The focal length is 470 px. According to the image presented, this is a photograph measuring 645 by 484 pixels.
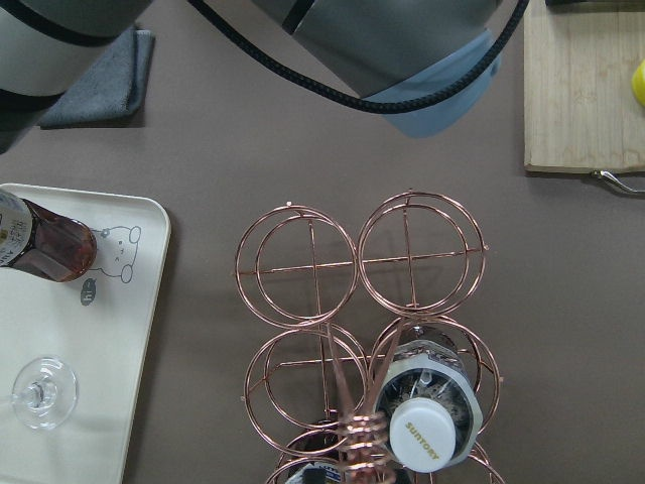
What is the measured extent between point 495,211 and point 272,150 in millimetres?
232

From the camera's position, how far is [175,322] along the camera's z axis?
0.468 m

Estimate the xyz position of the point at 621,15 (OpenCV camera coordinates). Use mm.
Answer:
(295, -227, 460)

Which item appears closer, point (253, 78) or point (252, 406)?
point (252, 406)

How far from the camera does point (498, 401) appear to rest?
0.420 m

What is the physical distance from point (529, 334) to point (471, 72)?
0.289m

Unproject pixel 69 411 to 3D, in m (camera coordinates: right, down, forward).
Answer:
(-0.250, 0.165, 0.461)

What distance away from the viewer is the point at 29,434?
1.515ft

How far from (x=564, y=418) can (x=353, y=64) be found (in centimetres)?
36.4

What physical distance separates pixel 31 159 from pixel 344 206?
353 mm

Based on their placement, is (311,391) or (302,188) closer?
(311,391)

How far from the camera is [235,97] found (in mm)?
507

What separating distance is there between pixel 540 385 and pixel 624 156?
0.742ft

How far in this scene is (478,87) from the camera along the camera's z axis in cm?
23.8

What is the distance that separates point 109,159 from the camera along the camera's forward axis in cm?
51.0

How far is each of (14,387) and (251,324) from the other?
251 millimetres

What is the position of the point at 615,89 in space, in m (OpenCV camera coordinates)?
(0.280, -0.149, 0.448)

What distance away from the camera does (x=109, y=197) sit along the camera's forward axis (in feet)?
1.614

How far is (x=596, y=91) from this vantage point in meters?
0.450

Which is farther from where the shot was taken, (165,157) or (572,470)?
(165,157)

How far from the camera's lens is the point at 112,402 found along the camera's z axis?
0.458 meters
